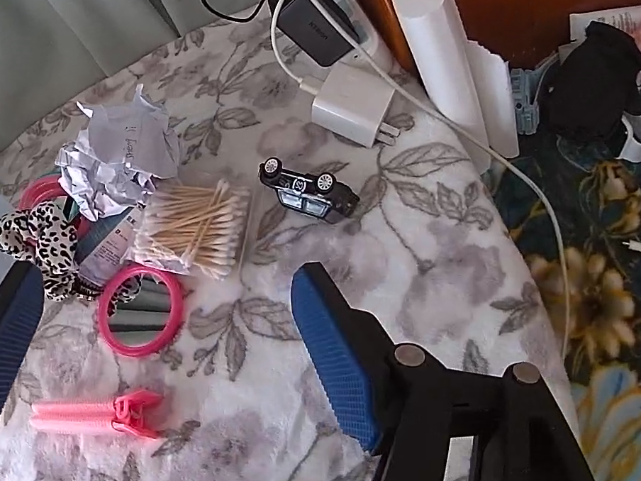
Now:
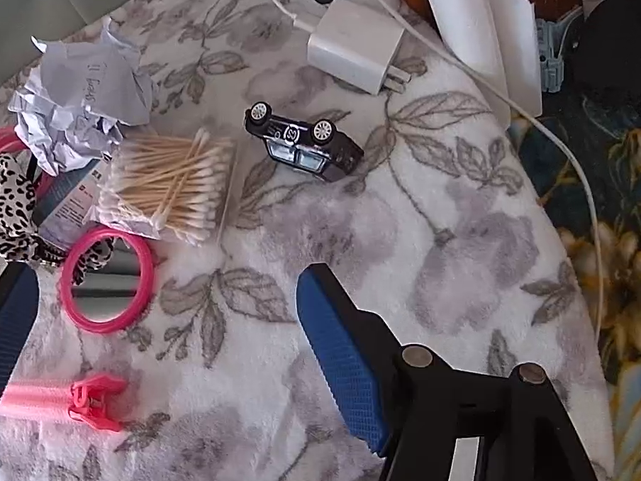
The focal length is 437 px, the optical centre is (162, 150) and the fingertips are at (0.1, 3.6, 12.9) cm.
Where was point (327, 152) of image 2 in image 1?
[328, 200]
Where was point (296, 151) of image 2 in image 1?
[303, 199]
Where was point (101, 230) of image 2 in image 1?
[135, 268]
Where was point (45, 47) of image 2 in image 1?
[90, 112]
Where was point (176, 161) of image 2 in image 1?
[201, 208]
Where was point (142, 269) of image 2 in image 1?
[173, 301]
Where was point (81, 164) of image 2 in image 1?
[117, 211]
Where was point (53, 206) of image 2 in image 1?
[92, 247]
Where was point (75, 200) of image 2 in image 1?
[111, 242]
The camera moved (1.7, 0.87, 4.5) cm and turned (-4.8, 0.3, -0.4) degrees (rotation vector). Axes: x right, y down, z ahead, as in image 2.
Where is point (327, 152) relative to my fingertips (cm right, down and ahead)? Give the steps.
Match in image 1: (328, 200)
Lens distortion: too large to triangulate
Depth by eye ~ 20.9 cm
Right of the camera ~ 8.3 cm
Down from the camera ~ 0.1 cm
From the fingertips = (right, down, depth) - fingertips = (8.3, 0.1, 20.9) - (0.1, 3.6, 12.9) = (8.2, -3.5, 8.0) cm
Between the fingers? no
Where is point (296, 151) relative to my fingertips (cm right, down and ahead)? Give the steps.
Match in image 1: (303, 199)
Lens distortion: too large to triangulate
Depth by eye ~ 22.2 cm
Right of the camera ~ 7.0 cm
Down from the camera ~ 0.1 cm
From the fingertips = (right, down, depth) - fingertips = (7.0, 0.1, 22.2) - (0.1, 3.6, 12.9) = (6.9, -3.5, 9.3) cm
Between the fingers? no
